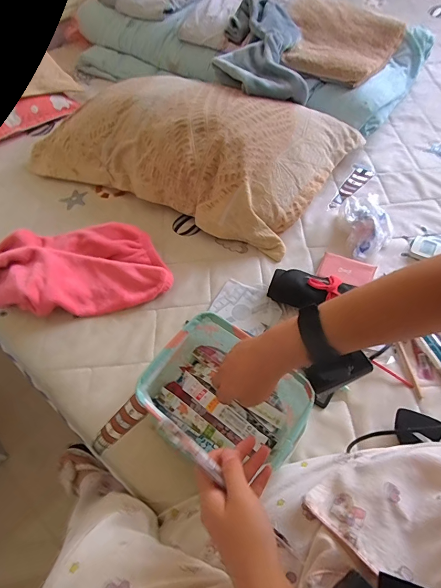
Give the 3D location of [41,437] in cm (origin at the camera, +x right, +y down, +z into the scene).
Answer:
(-53.2, 42.4, 102.2)

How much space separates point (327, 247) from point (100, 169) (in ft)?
1.866

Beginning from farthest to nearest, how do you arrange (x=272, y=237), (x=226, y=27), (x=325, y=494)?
1. (x=226, y=27)
2. (x=272, y=237)
3. (x=325, y=494)

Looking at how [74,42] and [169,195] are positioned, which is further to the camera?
[74,42]

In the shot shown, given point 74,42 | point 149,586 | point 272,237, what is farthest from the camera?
point 74,42

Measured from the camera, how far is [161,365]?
1.545 feet

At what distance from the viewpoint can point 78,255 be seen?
0.683m

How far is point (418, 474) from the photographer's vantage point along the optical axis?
365 millimetres

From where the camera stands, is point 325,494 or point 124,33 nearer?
point 325,494

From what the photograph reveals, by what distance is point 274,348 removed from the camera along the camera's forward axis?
1.272ft

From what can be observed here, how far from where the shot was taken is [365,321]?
1.124ft

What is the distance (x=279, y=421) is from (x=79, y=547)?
290 millimetres

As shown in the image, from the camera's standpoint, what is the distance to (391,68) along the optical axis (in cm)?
94.7

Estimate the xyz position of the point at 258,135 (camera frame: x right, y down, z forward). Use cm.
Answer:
(7.7, -32.7, 70.9)

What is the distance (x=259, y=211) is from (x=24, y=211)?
579 mm

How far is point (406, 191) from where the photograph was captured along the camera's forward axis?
2.636ft

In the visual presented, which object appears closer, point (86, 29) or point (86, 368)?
point (86, 368)

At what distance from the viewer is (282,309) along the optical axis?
2.083 ft

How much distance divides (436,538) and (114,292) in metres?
0.579

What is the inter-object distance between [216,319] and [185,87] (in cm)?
60.5

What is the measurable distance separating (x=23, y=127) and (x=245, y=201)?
0.749 meters

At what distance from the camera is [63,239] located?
0.723 m

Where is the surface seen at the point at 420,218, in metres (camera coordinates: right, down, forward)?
(0.441, -0.167, 0.758)
